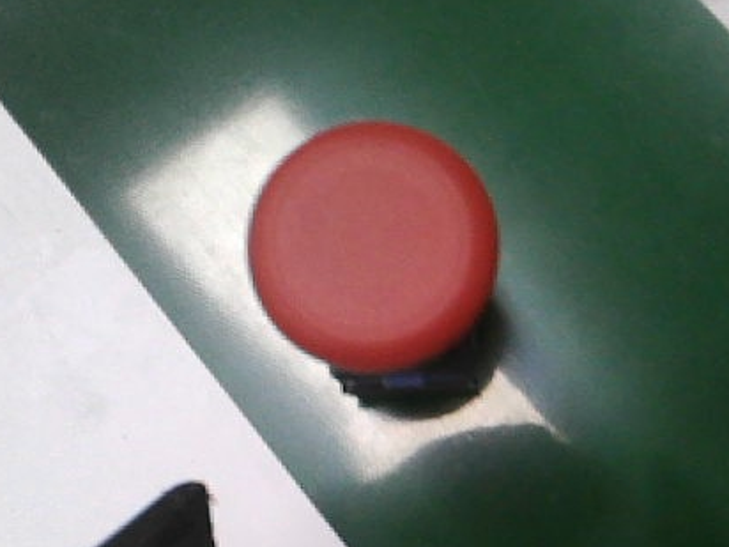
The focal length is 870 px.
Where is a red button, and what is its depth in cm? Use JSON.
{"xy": [372, 236], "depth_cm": 12.6}
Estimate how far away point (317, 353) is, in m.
0.13
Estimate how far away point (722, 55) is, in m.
0.21
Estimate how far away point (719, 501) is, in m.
0.19
